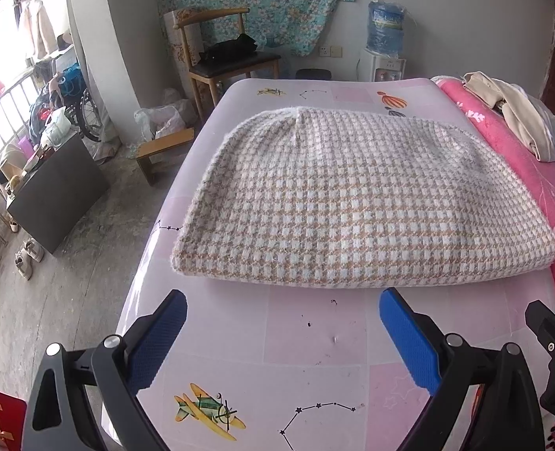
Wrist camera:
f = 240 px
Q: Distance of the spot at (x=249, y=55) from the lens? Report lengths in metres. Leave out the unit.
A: 1.029
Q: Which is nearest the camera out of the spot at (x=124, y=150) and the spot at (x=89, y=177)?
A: spot at (x=89, y=177)
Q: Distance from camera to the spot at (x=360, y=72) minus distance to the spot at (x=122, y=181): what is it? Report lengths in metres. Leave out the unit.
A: 0.319
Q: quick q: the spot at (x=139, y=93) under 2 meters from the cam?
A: yes
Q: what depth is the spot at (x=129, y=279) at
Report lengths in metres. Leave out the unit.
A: 0.794
